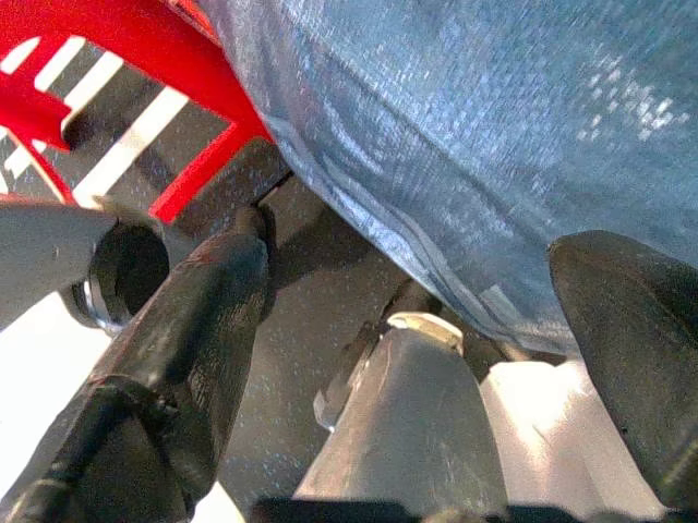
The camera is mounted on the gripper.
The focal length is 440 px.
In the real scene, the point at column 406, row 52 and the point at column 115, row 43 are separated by 37.0 cm, point to point.
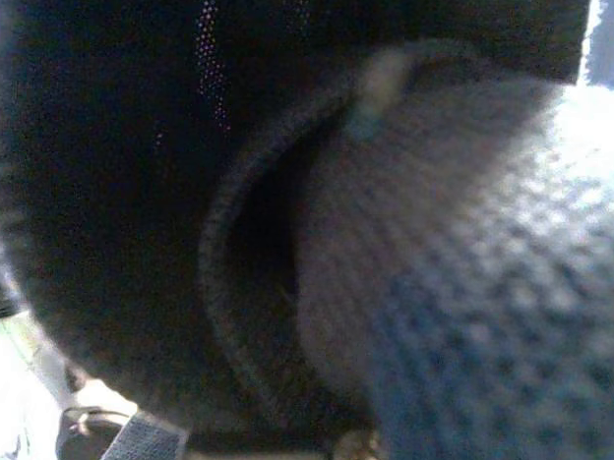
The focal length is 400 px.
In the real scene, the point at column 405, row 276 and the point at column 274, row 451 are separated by 3.9 cm, point to point.
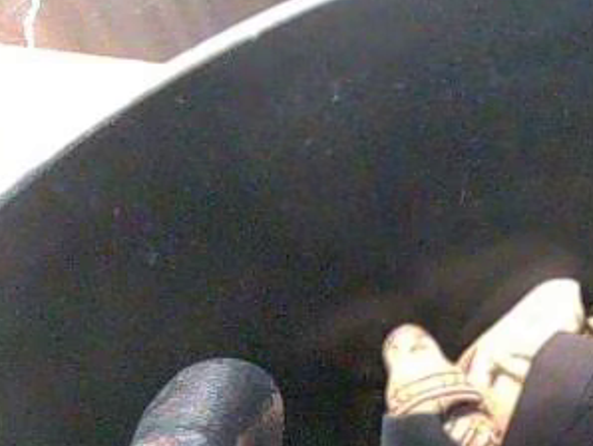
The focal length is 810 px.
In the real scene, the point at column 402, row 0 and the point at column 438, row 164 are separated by 5.8 cm, point to point.
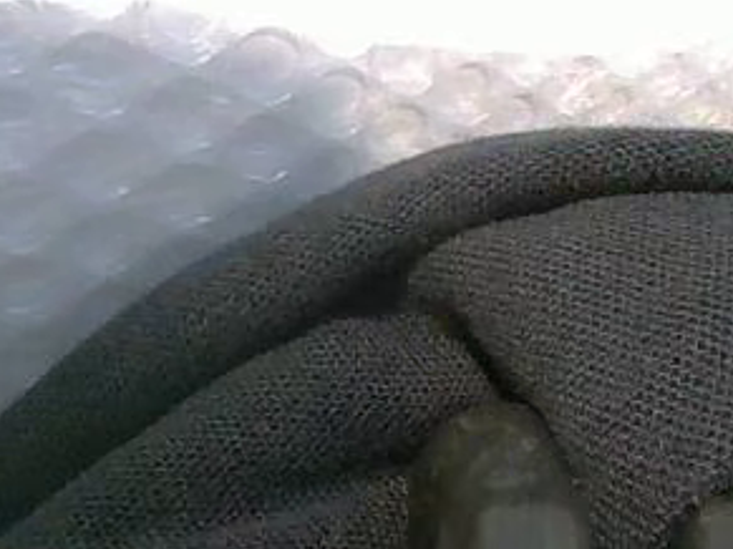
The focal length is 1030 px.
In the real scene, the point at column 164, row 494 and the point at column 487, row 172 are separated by 4.0 cm, point to point.
